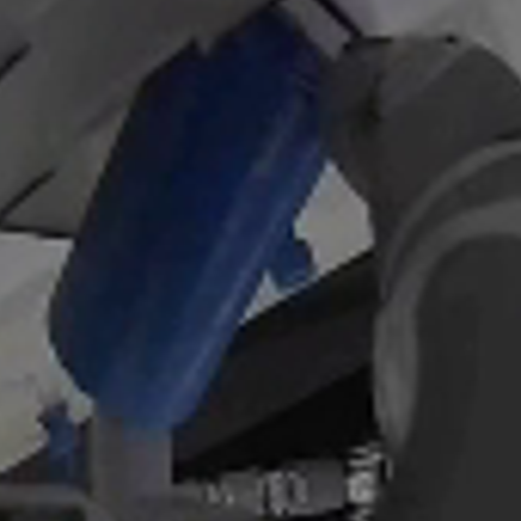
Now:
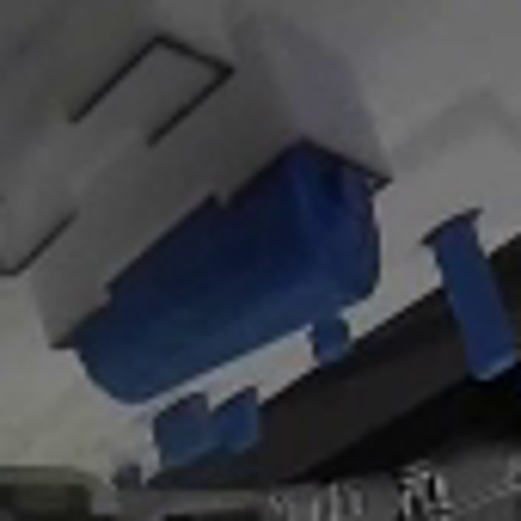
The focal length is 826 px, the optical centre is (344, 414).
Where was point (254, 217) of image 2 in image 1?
[241, 66]
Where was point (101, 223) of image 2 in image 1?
[56, 63]
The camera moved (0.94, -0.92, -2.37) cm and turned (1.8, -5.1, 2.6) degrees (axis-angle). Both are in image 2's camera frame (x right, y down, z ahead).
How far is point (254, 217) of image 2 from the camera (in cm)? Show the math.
Same point in image 1: (241, 66)
Lens distortion: too large to triangulate
Depth ≈ 14.4 cm
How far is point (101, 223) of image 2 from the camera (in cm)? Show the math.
Same point in image 1: (56, 63)
Lens distortion: too large to triangulate
Depth ≈ 14.4 cm
